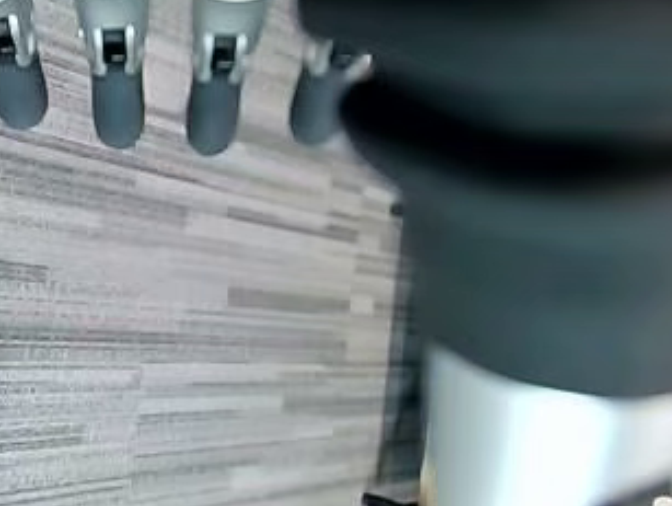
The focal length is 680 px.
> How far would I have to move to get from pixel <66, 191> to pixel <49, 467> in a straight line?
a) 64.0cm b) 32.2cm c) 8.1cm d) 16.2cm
b
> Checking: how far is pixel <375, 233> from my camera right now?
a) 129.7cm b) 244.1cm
a
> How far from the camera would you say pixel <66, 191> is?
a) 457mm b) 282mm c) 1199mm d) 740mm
d
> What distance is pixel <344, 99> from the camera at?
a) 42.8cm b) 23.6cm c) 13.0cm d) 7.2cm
d
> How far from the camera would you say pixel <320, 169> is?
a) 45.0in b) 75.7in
a
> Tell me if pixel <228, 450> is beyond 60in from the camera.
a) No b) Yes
a
